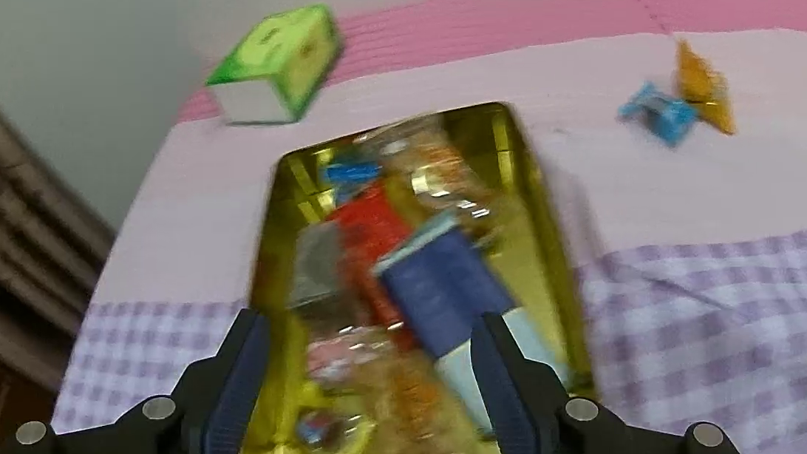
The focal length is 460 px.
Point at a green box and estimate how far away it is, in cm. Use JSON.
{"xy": [278, 63], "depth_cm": 42.0}
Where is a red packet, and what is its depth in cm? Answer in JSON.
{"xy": [366, 233], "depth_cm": 30.1}
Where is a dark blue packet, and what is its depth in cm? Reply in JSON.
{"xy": [440, 285], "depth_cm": 24.2}
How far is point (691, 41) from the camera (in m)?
0.348
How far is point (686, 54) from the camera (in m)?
0.290
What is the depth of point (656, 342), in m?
0.206
